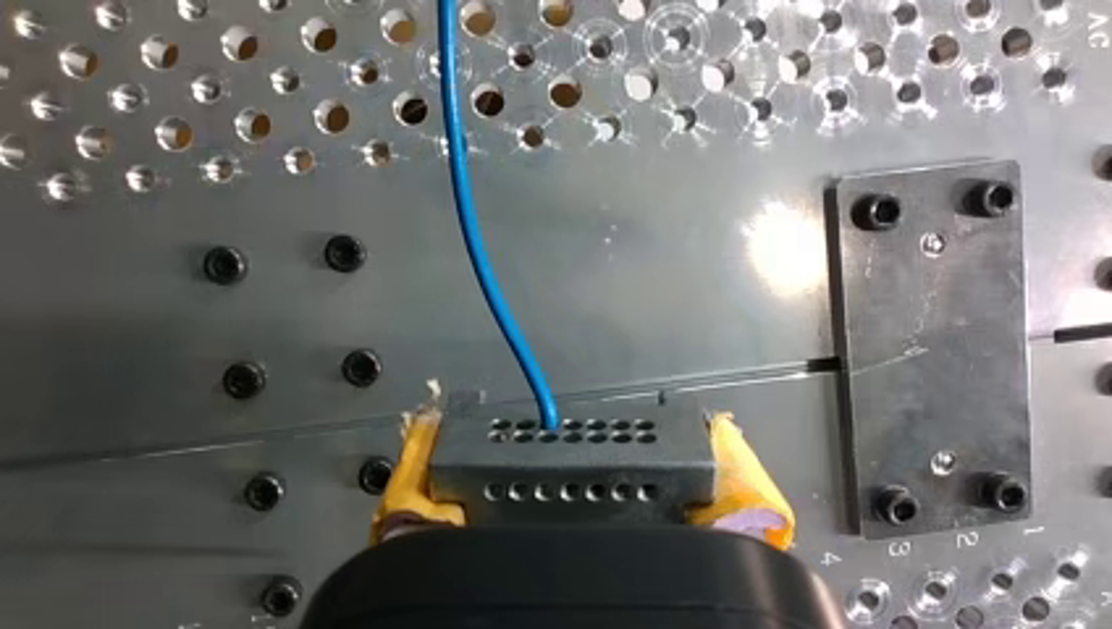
the black plate seen at (929, 347) long side: 3.9 inches
required jaw opening for the black plate seen at (929, 347): 2.0 inches
the connector seen at (570, 454) camera distance: 4.5 inches
the perforated table seen at (158, 342) observed depth: 8.2 inches
